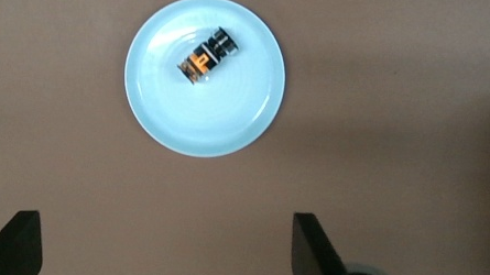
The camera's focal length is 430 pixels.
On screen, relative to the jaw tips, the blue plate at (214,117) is higher.
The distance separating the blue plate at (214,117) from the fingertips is 0.350 meters.
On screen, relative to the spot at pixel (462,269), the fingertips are higher.
